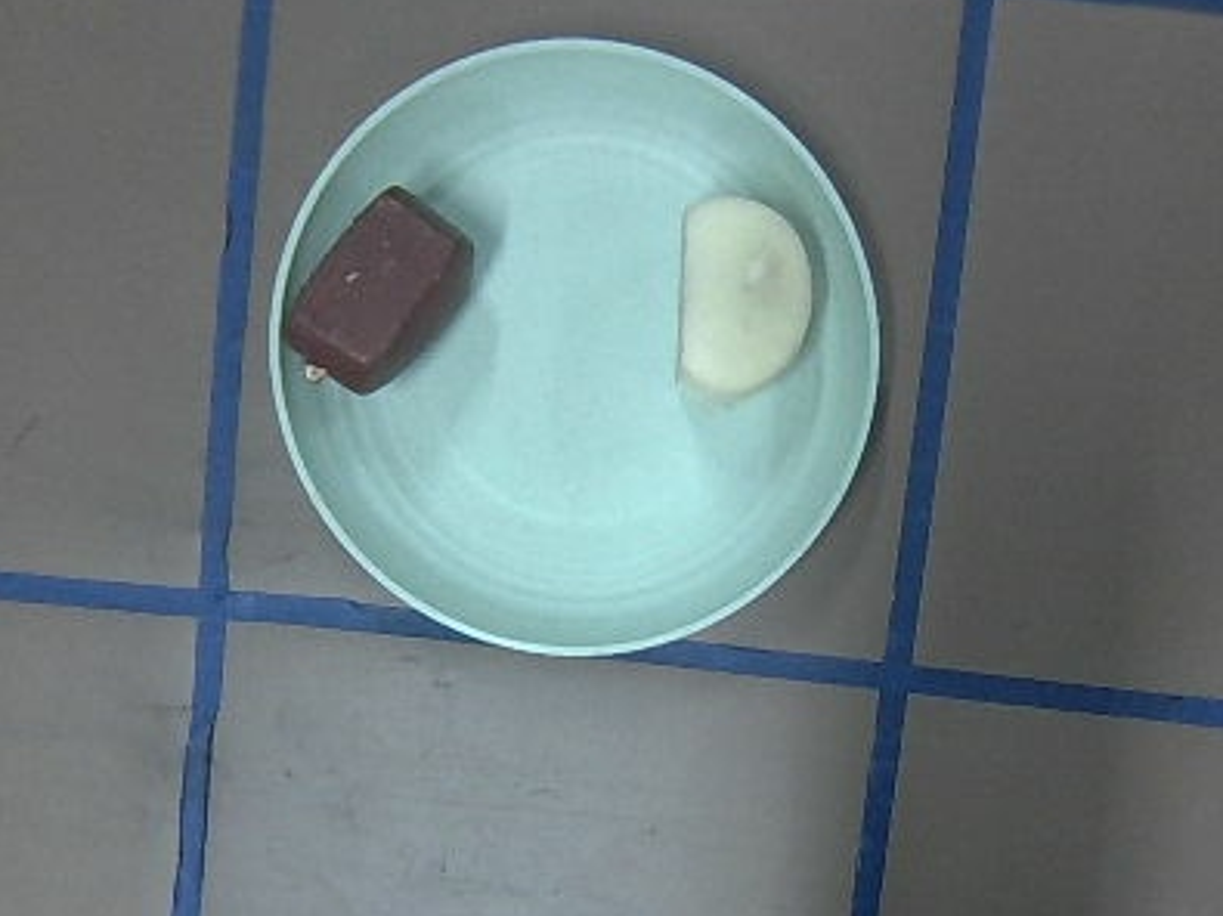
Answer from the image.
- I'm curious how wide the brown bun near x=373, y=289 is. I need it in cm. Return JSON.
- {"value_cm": 3.9}
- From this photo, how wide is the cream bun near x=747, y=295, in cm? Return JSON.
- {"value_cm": 4.3}
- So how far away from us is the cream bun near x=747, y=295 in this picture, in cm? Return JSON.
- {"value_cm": 45.5}
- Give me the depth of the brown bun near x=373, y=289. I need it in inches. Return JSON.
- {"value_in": 17.7}
